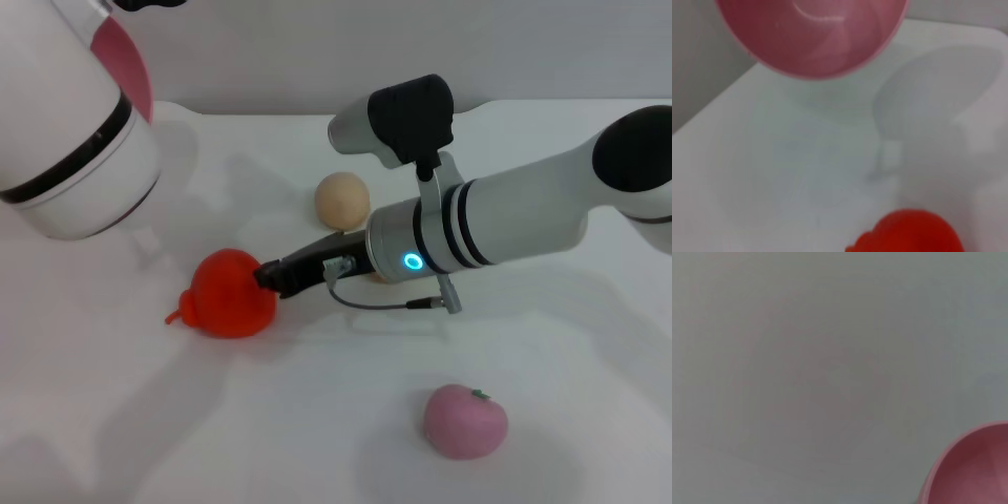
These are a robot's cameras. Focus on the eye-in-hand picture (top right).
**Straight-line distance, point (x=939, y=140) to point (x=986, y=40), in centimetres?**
Around 16.0 cm, point to point.

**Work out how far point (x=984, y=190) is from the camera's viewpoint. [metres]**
Its depth is about 0.272 m.

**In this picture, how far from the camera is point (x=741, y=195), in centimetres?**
Somewhere near 38.6 cm.

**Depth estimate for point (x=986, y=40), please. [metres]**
0.396 m from the camera.

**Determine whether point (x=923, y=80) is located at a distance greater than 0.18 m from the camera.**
Yes.

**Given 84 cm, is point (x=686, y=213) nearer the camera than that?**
Yes.

